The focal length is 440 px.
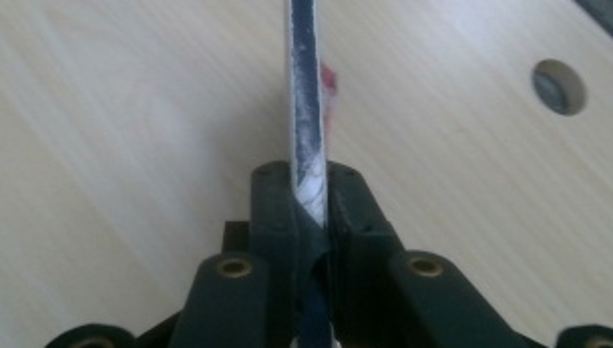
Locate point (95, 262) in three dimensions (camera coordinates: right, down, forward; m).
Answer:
(-0.116, 0.049, 0.229)

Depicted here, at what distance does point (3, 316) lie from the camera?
0.209 meters

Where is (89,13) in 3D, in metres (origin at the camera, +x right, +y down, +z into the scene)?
(-0.142, -0.105, 0.270)

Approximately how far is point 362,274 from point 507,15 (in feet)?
1.207

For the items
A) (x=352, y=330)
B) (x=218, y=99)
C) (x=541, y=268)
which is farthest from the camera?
(x=541, y=268)

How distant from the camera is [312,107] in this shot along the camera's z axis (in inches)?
3.64

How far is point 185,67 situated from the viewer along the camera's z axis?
279mm

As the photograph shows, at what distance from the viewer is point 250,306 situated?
0.062 metres

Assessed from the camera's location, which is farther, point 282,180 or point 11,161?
point 11,161

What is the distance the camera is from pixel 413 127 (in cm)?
31.8

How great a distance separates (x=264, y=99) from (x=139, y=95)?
8.0 cm

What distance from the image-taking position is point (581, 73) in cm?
38.3

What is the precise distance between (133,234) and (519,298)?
9.91 inches

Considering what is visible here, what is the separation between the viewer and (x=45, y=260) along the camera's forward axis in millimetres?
223

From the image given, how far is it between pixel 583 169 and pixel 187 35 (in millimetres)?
311

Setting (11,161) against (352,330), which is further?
(11,161)

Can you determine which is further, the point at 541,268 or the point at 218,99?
the point at 541,268

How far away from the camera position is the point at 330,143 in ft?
0.968

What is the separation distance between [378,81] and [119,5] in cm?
18.7

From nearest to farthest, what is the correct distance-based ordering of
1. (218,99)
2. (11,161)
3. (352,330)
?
(352,330), (11,161), (218,99)

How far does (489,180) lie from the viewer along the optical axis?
0.325m

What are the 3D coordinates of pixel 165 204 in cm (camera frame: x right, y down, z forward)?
(-8.3, 1.8, 25.0)
